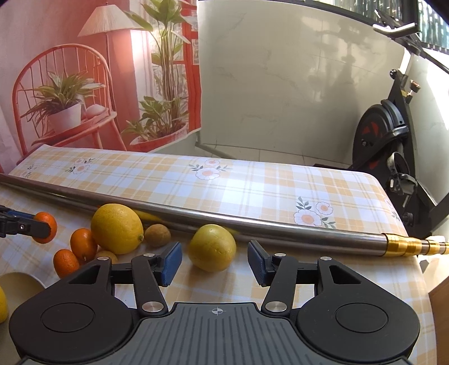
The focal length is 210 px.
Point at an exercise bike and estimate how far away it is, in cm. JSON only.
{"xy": [390, 134], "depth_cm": 61.4}
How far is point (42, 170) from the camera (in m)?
0.371
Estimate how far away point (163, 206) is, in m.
0.240
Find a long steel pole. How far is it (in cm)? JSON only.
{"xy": [252, 226], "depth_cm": 21.8}
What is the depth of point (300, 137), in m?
1.233
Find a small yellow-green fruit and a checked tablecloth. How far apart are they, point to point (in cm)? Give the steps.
Small yellow-green fruit: pixel (212, 247), depth ≈ 18.5 cm
Checked tablecloth: pixel (238, 185), depth ≈ 31.5 cm
Difference across the image ≈ 7.3 cm
Depth difference = 31.5 − 18.5 = 13.0 cm
Total distance = √(difference across the image² + depth difference²) = √(7.3² + 13.0²) = 14.9 cm
